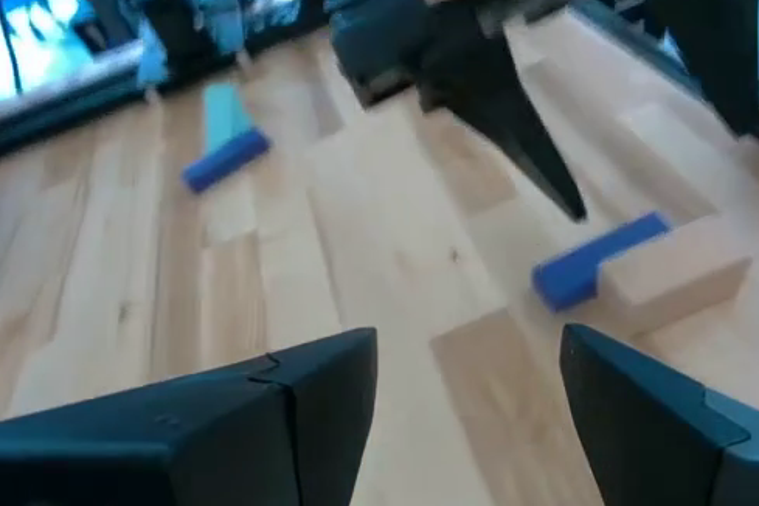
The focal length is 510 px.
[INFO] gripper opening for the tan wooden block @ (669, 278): 4 centimetres
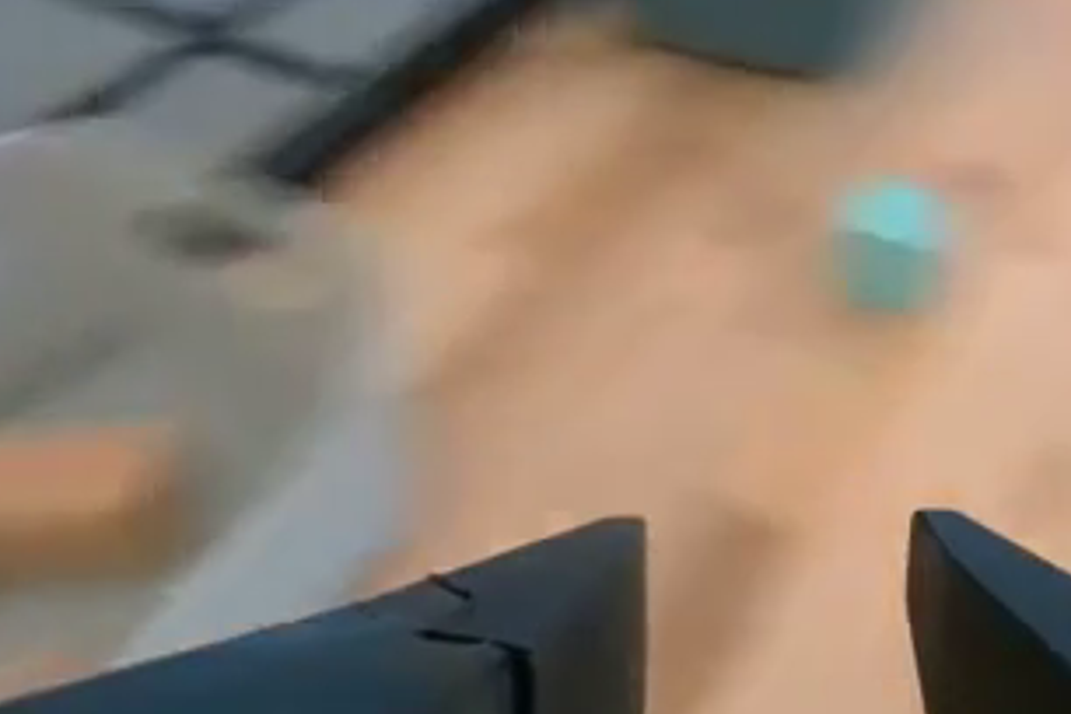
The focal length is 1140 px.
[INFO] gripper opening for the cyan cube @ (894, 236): 3 centimetres
